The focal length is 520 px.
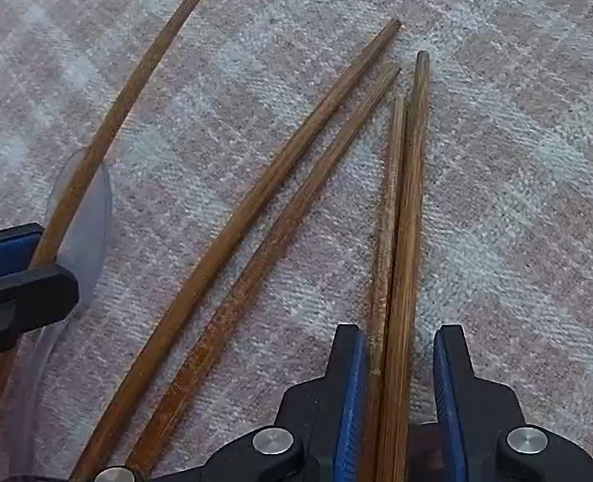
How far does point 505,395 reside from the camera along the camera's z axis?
0.093 meters

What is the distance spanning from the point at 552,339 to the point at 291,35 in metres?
0.120

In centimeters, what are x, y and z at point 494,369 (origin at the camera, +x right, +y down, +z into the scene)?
(5.0, 3.4, 12.5)

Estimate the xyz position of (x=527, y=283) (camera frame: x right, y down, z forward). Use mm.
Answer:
(60, 12, 127)

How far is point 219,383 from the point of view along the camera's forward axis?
14.1 cm

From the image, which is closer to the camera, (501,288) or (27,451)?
(501,288)

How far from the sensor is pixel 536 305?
4.95 inches

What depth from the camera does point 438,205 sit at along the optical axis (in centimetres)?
13.7

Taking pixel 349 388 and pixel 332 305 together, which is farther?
pixel 332 305

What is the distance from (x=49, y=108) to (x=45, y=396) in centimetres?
10.0

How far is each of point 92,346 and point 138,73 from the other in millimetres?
87

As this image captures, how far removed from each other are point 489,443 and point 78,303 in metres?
0.127

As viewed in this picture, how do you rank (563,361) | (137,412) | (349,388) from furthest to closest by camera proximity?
1. (137,412)
2. (563,361)
3. (349,388)

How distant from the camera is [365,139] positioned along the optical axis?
0.146 m

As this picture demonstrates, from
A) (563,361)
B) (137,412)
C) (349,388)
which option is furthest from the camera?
(137,412)

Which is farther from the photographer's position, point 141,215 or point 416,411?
point 141,215

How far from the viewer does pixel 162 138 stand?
6.29 inches

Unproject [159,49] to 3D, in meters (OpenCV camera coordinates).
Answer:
(-0.048, -0.062, 0.164)

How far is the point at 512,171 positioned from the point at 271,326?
0.257 ft

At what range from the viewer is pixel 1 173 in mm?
174

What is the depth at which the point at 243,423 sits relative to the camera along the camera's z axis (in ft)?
0.450

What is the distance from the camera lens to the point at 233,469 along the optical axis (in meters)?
0.076
